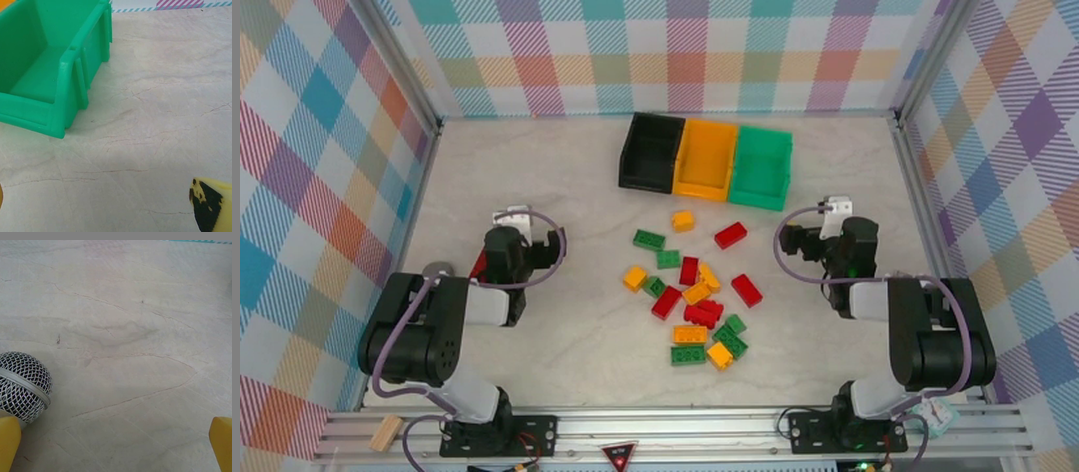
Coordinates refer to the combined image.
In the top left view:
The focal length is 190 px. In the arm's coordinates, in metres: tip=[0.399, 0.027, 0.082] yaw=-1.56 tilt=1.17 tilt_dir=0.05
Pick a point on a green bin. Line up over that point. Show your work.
Green bin: at (36, 68)
Going straight down, the gripper lands at: (103, 220)
Gap right in the image ~ -0.086 m
Gap up in the image ~ 0.195 m
Image right, in the arm's axes = (cos(yaw), sin(yaw)) = (cos(-1.56), sin(-1.56)) = (0.011, -1.000)
Image up, in the arm's axes = (-sin(yaw), cos(yaw)) = (1.000, 0.011)
Move = gap right * image right + gap up * image up = -0.086 * (0.011, -1.000) + 0.195 * (1.000, 0.011) = (0.194, 0.088) m
New position = tip + move = (0.399, 0.027) + (0.194, 0.088) = (0.593, 0.115) m
Distance to move = sqrt(0.194**2 + 0.088**2) = 0.213 m
Lined up already (within 0.02 m)? 0.213 >= 0.02, so no
